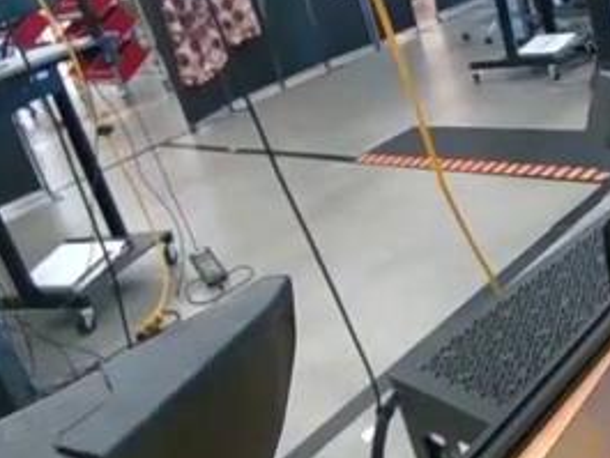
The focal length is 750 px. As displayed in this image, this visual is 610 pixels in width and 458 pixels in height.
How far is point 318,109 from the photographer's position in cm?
513.2

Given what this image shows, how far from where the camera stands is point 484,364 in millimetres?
1033

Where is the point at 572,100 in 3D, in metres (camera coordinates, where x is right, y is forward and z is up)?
(1.423, 3.786, 0.687)

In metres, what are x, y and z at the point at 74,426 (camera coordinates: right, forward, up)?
(-0.019, 0.068, -0.017)

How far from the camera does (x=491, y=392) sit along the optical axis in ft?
3.19

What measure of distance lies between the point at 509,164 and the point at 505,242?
0.75 m

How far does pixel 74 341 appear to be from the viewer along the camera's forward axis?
2.91m

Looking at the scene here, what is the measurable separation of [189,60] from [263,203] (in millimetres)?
2235

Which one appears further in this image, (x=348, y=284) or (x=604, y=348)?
(x=348, y=284)

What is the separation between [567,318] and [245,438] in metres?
1.05

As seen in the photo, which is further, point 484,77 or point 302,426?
point 484,77

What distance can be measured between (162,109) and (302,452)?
13.435ft

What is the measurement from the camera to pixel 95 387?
76 mm

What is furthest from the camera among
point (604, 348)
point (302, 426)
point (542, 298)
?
point (302, 426)

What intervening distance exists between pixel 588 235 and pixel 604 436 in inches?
36.27

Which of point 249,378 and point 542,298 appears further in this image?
point 542,298

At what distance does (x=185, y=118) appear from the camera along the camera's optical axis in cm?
566.3

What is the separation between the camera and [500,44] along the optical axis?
4.98 m

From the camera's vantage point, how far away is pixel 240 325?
0.09m

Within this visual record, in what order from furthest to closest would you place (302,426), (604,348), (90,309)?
(90,309), (302,426), (604,348)

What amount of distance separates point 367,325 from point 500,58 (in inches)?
112.85

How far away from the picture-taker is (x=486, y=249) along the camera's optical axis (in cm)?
259.6

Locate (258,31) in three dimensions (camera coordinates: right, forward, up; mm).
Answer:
(-330, 5767, 1511)
